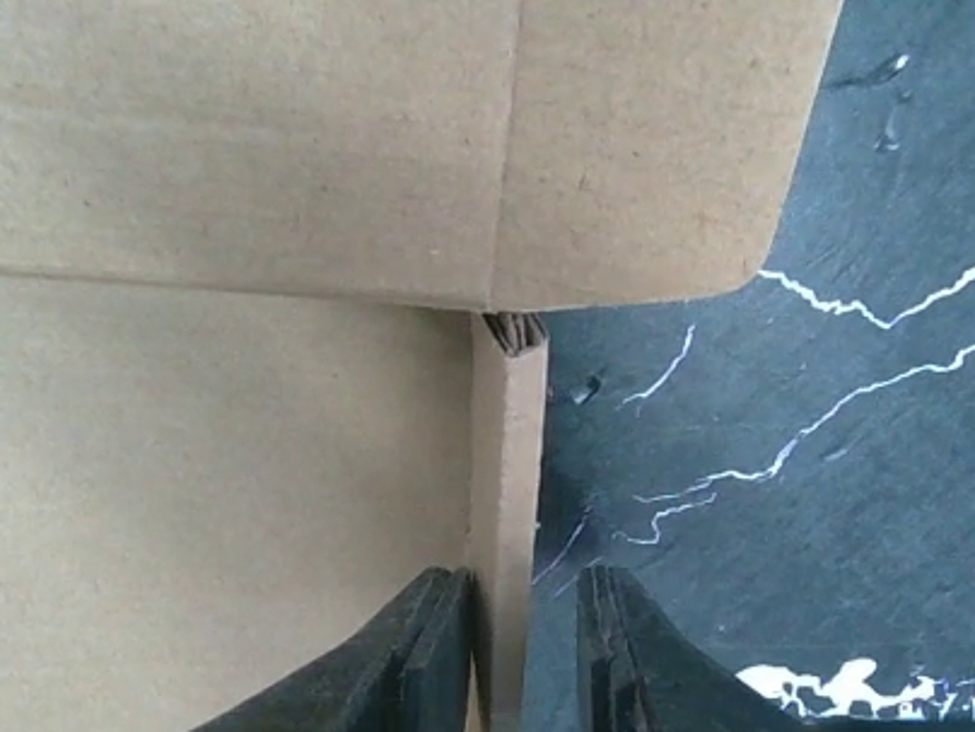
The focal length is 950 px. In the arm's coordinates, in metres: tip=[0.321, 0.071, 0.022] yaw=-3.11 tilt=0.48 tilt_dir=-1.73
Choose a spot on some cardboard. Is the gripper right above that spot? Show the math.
Cardboard: pixel (481, 95)
Spot straight below the gripper: (519, 579)
Gap right in the picture ≈ -0.006 m
Gap up in the picture ≈ 0.071 m
Picture right, in the arm's axes = (cos(yaw), sin(yaw)) = (cos(-3.11), sin(-3.11)) = (-1.000, -0.032)
Picture up, in the arm's axes = (-sin(yaw), cos(yaw)) = (0.032, -1.000)
Move = gap right · picture right + gap up · picture up = -0.006 · (-1.000, -0.032) + 0.071 · (0.032, -1.000) = (0.008, -0.071) m
New position = tip + move = (0.321, 0.071) + (0.008, -0.071) = (0.329, 0.000) m
Length of the move = √(0.008² + (-0.071)²) = 0.071 m
Lined up (within 0.02 m)? 0.071 ≥ 0.02, so no
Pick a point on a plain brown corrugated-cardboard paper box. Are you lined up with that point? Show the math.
Plain brown corrugated-cardboard paper box: pixel (143, 143)
Spot straight below the gripper: (519, 579)
Gap right in the picture ≈ -0.039 m
Gap up in the picture ≈ 0.066 m
Picture right, in the arm's axes = (cos(yaw), sin(yaw)) = (cos(-3.11), sin(-3.11)) = (-1.000, -0.032)
Picture up, in the arm's axes = (-sin(yaw), cos(yaw)) = (0.032, -1.000)
Move = gap right · picture right + gap up · picture up = -0.039 · (-1.000, -0.032) + 0.066 · (0.032, -1.000) = (0.041, -0.065) m
New position = tip + move = (0.321, 0.071) + (0.041, -0.065) = (0.362, 0.006) m
Length of the move = √(0.041² + (-0.065)²) = 0.077 m
Lined up (within 0.02 m)? 0.077 ≥ 0.02, so no
